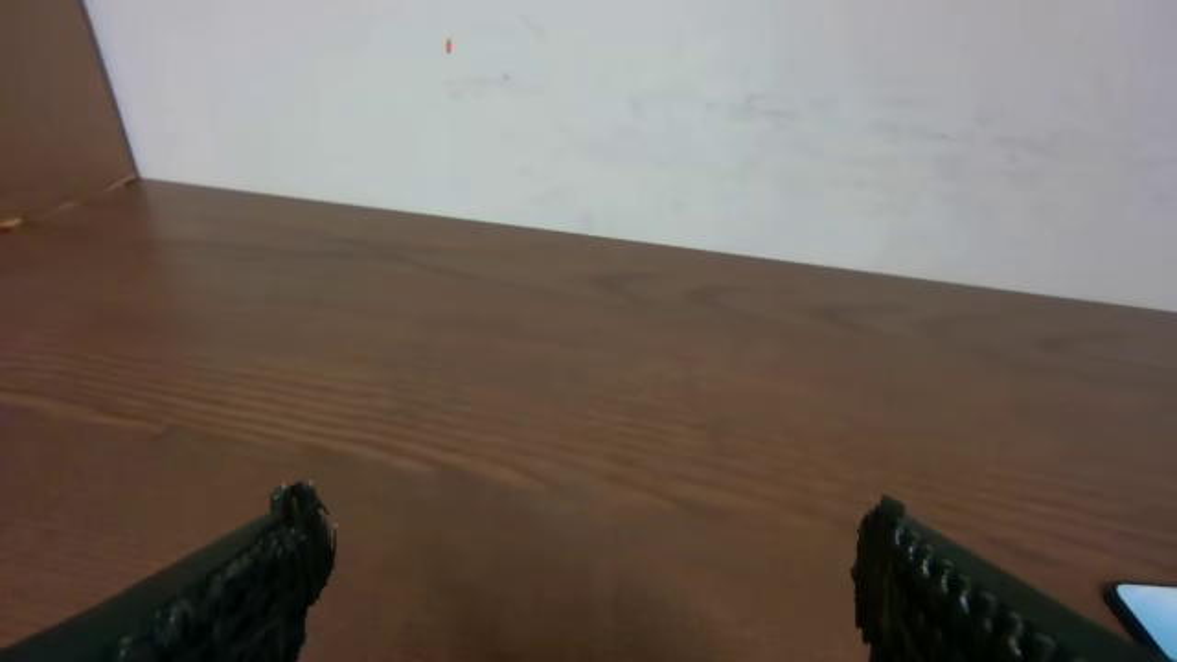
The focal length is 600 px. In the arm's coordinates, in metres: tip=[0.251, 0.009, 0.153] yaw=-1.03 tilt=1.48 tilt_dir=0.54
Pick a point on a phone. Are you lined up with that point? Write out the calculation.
Phone: at (1142, 604)
Going straight down, the gripper lands: below the picture
Error right in the picture ≈ 0.285 m
Error up in the picture ≈ 0.117 m
Picture right, in the arm's axes = (cos(yaw), sin(yaw)) = (cos(-1.03), sin(-1.03)) = (0.515, -0.857)
Picture up, in the arm's axes = (-sin(yaw), cos(yaw)) = (0.857, 0.515)
Move = error right * picture right + error up * picture up = 0.285 * (0.515, -0.857) + 0.117 * (0.857, 0.515) = (0.247, -0.184) m
New position = tip + move = (0.251, 0.009) + (0.247, -0.184) = (0.498, -0.175) m
Distance to move = sqrt(0.247^2 + (-0.184)^2) = 0.308 m
Lined up (within 0.02 m)? 0.308 >= 0.02, so no
